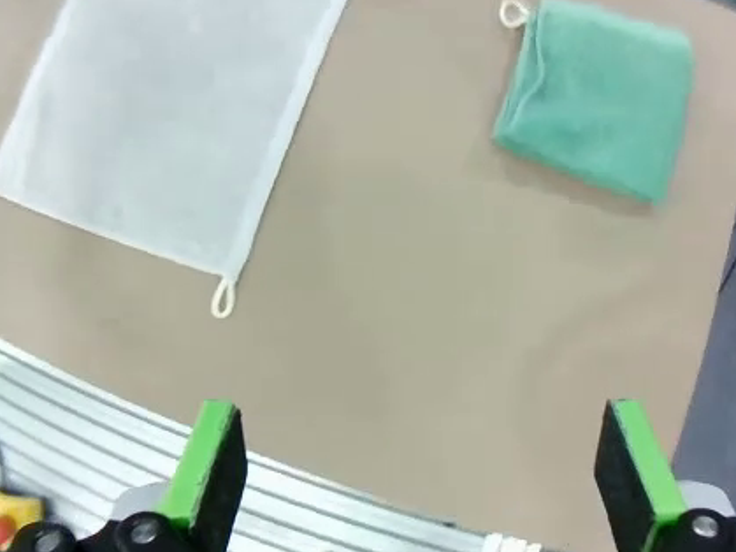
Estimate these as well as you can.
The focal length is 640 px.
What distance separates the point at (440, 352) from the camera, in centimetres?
Roughly 58.0 centimetres.
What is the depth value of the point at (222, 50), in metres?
Roughly 0.635 metres.
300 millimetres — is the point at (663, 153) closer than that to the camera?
No.
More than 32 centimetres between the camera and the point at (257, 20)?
Yes.
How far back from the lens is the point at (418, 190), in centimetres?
Roughly 59.8 centimetres.
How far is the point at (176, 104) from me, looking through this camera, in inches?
Roughly 24.9 inches.
